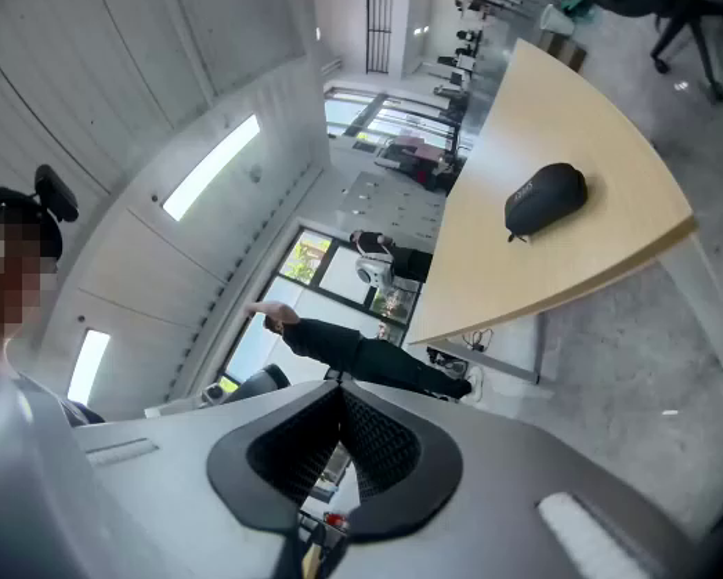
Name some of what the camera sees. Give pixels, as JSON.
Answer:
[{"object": "case", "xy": [543, 199]}]

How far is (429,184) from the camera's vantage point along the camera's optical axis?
9.579 feet

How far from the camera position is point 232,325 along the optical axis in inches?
88.47

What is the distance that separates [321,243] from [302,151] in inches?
59.16

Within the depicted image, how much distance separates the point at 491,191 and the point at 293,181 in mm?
3075

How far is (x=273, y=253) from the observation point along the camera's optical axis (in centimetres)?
262.7

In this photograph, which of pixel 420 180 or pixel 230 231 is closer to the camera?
pixel 230 231

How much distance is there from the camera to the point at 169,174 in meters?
1.128

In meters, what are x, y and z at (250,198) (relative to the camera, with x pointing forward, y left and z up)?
(2.200, 1.346, 1.117)

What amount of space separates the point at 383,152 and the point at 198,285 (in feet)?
11.131

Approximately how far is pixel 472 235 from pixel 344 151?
365.6 cm

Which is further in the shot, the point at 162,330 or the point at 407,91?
the point at 407,91

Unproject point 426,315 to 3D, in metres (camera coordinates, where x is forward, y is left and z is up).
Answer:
(0.892, -0.281, -0.115)

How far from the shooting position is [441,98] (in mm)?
4154

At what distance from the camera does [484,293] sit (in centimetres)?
45.2

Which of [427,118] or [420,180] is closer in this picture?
[420,180]

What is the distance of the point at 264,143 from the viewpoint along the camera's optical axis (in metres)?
1.985

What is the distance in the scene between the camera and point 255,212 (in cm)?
236.4
